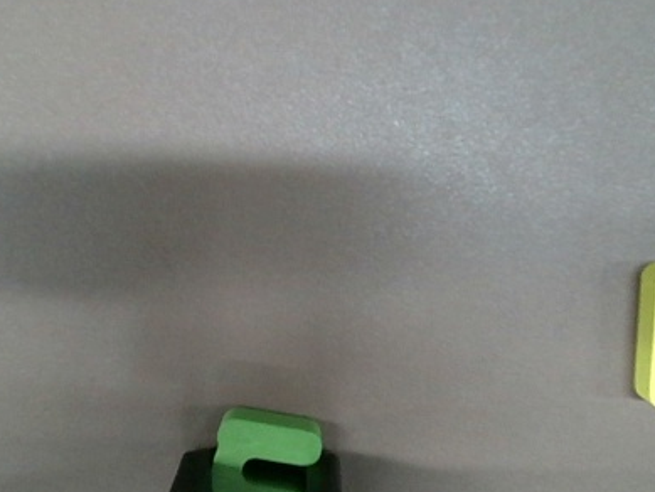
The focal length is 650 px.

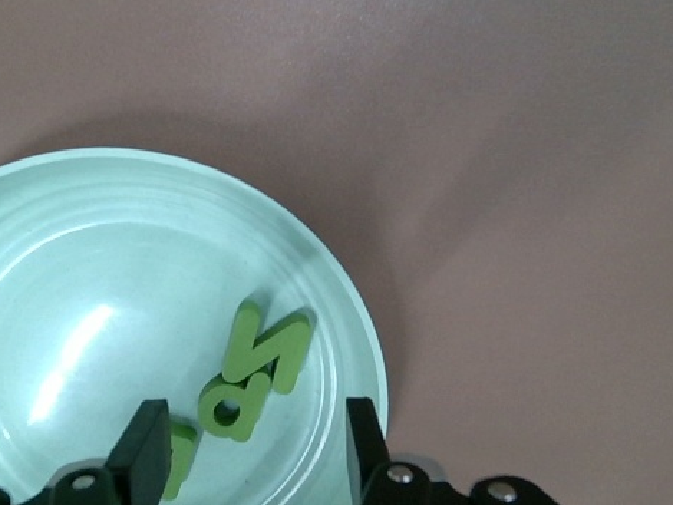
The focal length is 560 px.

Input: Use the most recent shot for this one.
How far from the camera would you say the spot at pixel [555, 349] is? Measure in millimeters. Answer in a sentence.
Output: Seen from the camera, the spot at pixel [555, 349] lies at a depth of 244 millimeters.
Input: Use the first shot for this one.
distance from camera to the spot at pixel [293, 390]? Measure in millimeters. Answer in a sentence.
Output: The distance between the camera and the spot at pixel [293, 390] comes out to 153 millimeters.
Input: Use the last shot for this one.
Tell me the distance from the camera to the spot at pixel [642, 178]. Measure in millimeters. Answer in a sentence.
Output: Measured from the camera, the spot at pixel [642, 178] is 228 millimeters away.
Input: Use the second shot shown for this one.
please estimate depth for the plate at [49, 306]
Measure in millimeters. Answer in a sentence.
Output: The plate at [49, 306] appears at a camera distance of 214 millimeters.
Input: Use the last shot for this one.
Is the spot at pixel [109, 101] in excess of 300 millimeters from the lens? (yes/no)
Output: No
